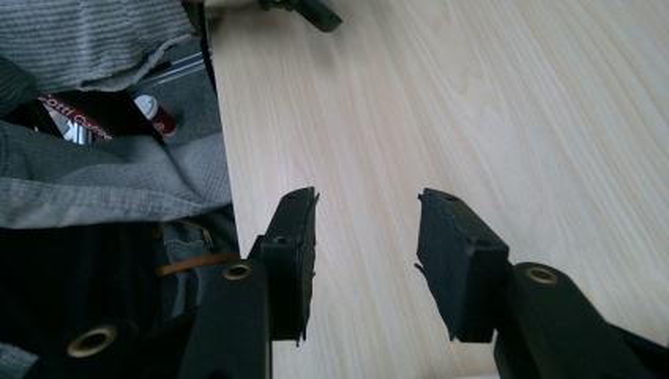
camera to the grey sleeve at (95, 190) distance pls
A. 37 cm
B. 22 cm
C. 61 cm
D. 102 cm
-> A
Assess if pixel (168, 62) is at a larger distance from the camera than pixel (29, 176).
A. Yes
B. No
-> A
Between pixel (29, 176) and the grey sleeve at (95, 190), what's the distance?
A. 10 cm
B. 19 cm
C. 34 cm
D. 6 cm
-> A
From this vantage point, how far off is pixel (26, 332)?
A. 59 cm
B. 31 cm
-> B
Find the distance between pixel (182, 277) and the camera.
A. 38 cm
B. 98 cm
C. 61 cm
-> A
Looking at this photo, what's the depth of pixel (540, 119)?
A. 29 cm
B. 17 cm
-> A
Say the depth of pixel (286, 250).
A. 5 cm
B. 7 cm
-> B
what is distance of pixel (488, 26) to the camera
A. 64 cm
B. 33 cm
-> B
